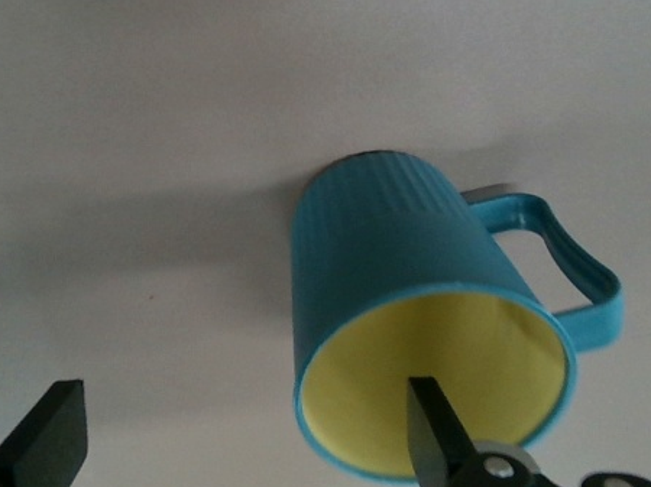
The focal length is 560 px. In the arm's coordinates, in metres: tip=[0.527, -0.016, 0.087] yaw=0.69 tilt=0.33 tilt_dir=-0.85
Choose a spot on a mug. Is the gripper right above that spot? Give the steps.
Mug: pixel (407, 288)
Spot straight below the gripper: (254, 233)
Gap right in the image: about 0.043 m
Gap up in the image: about 0.037 m (measured parallel to the ground, though from here the point appears below the landing spot)
Image right, in the arm's axes = (cos(yaw), sin(yaw)) = (cos(0.69), sin(0.69)) = (0.771, 0.637)
Image up, in the arm's axes = (-sin(yaw), cos(yaw)) = (-0.637, 0.771)
Move = gap right * image right + gap up * image up = 0.043 * (0.771, 0.637) + 0.037 * (-0.637, 0.771) = (0.010, 0.056) m
Target = tip + move = (0.527, -0.016) + (0.010, 0.056) = (0.537, 0.040) m
Length of the move = sqrt(0.010^2 + 0.056^2) = 0.057 m
Lined up (within 0.02 m)? 0.057 >= 0.02, so no
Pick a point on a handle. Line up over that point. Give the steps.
Handle: pixel (593, 327)
Spot straight below the gripper: (254, 233)
Gap right in the image: about 0.105 m
Gap up in the image: about 0.012 m (measured parallel to the ground, though from here the point appears below the landing spot)
Image right, in the arm's axes = (cos(yaw), sin(yaw)) = (cos(0.69), sin(0.69)) = (0.771, 0.637)
Image up, in the arm's axes = (-sin(yaw), cos(yaw)) = (-0.637, 0.771)
Move = gap right * image right + gap up * image up = 0.105 * (0.771, 0.637) + 0.012 * (-0.637, 0.771) = (0.073, 0.076) m
Target = tip + move = (0.527, -0.016) + (0.073, 0.076) = (0.600, 0.060) m
Length of the move = sqrt(0.073^2 + 0.076^2) = 0.105 m
Already lined up (within 0.02 m)? 0.105 >= 0.02, so no
